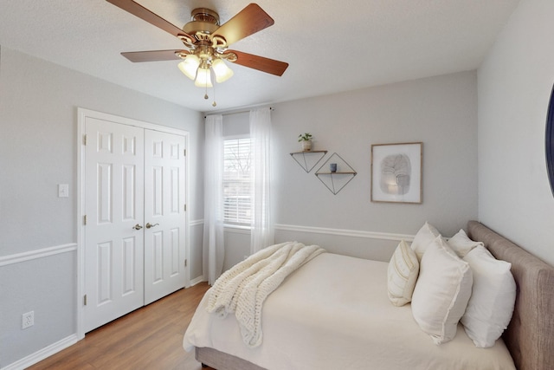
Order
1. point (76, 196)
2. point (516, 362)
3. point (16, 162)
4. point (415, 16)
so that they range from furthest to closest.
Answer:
point (76, 196) → point (16, 162) → point (415, 16) → point (516, 362)

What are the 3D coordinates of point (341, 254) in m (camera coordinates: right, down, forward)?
(0.77, 0.83, 3.06)

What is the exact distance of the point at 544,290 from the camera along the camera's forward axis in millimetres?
1112

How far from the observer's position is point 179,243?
359 centimetres

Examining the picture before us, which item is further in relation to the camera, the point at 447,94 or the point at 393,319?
the point at 447,94

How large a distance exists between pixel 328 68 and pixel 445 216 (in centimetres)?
187

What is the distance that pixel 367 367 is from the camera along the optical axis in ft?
4.91

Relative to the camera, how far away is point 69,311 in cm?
244

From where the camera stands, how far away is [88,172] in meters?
2.58

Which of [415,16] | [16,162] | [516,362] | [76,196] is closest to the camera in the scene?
[516,362]

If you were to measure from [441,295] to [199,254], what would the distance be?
10.8 ft

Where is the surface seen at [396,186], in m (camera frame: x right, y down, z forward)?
(1.30, 0.02, 2.77)

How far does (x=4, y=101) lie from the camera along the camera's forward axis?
2.05 meters

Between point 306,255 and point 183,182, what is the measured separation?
2.06 m

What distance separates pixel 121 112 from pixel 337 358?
311cm

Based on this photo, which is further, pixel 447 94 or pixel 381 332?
pixel 447 94

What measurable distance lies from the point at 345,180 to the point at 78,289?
3.00 meters

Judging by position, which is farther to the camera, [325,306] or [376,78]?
[376,78]

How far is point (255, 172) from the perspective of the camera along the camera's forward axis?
3.49 m

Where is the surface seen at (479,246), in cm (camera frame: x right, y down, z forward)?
(135, 41, 171)

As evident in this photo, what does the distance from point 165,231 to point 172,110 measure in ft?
5.35

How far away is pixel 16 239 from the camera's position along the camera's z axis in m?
2.11

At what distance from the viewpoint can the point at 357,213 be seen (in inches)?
117
